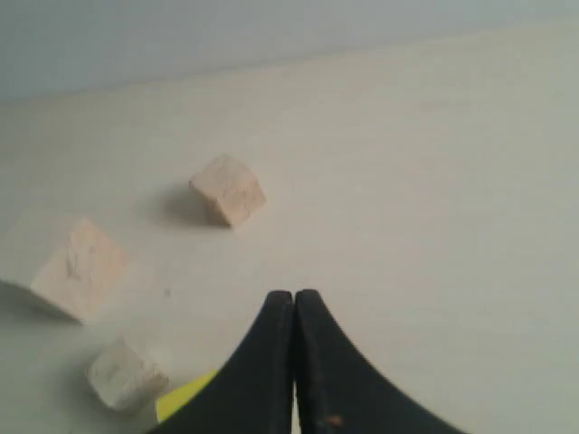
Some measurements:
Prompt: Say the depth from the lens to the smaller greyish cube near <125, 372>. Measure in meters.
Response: 0.338 meters

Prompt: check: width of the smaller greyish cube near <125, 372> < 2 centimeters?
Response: No

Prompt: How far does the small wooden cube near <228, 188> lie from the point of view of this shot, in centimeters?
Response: 42.3 centimeters

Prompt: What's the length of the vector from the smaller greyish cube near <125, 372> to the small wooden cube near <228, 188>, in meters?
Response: 0.177 meters

